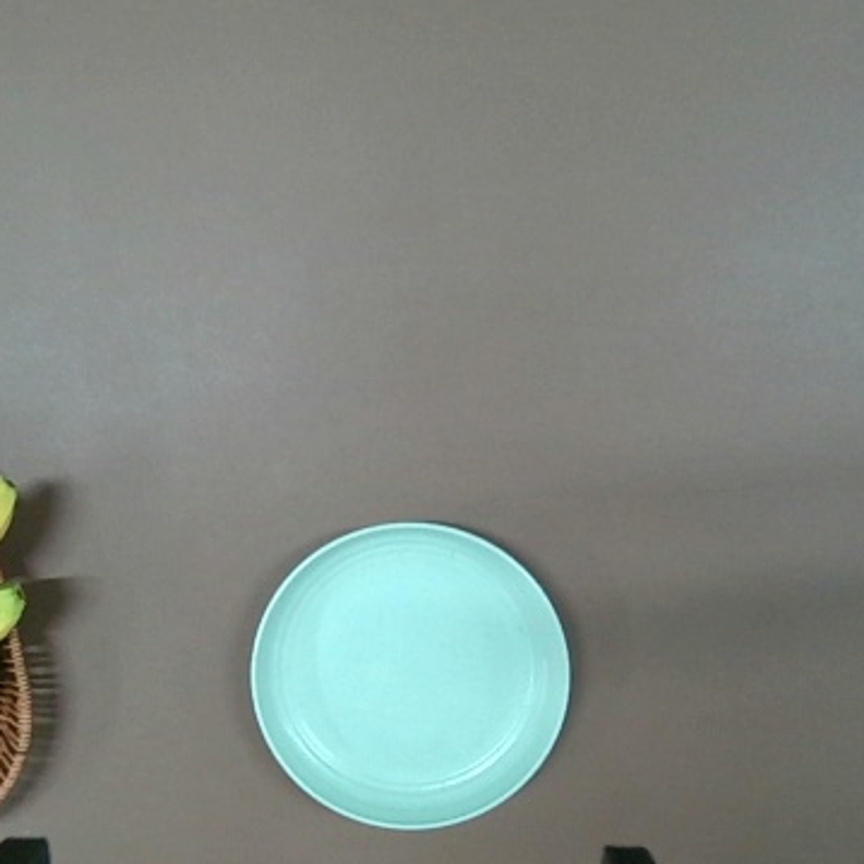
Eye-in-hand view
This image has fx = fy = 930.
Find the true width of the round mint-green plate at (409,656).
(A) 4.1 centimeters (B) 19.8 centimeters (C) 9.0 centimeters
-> (B)
